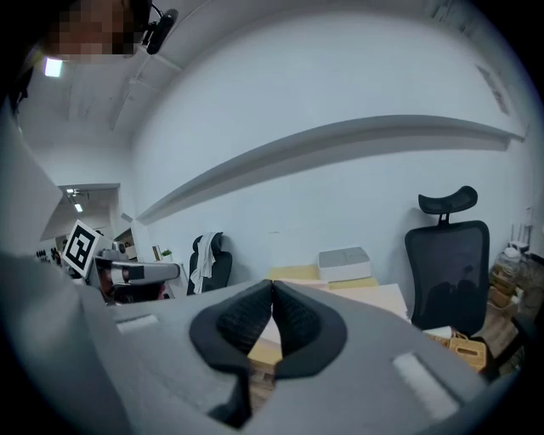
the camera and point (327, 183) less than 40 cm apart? no
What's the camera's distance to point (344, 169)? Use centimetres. That's 68.1 cm.
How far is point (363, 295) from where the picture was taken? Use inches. Its depth is about 16.2 in.
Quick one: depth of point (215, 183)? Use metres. Maybe 1.016 m.
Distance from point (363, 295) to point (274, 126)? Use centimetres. 93.1 cm
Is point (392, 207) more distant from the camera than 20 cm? yes
